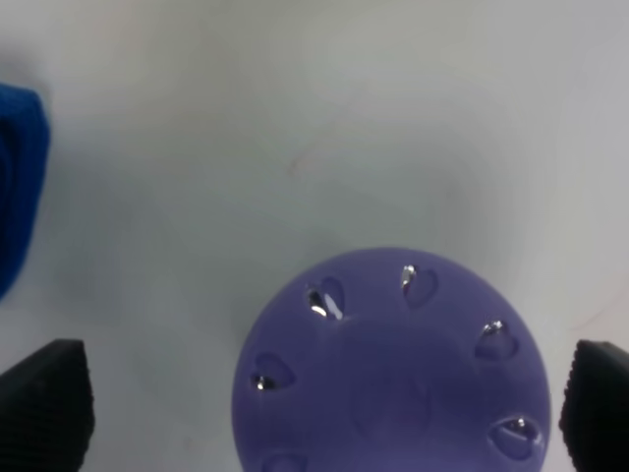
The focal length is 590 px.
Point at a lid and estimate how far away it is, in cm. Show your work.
Pixel: (393, 364)
Opposite edges: (238, 359), (542, 359)
Span in the image = 542 - 238 = 304 px
Actual span ≈ 7.0 cm
Depth = focal length · actual span / span in the image = 590 · 7.0 / 304 = 13.6 cm
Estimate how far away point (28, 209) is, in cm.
18.5
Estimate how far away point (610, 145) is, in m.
0.196
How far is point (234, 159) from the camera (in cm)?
19.4
